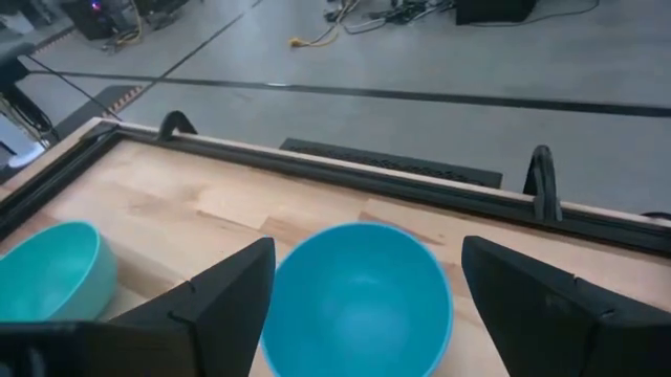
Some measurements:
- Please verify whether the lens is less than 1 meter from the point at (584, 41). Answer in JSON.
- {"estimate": false}
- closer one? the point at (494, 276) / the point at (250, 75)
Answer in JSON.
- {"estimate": "point at (494, 276)"}
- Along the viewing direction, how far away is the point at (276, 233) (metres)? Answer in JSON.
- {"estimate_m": 0.43}
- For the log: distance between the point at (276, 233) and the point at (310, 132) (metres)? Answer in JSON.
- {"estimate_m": 1.63}
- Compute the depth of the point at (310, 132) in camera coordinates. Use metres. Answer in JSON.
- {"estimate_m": 2.01}
